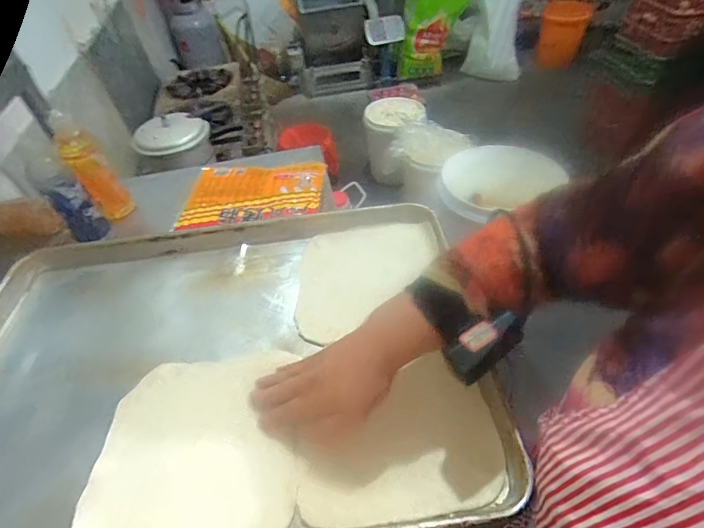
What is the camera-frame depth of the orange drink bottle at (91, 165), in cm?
79.9
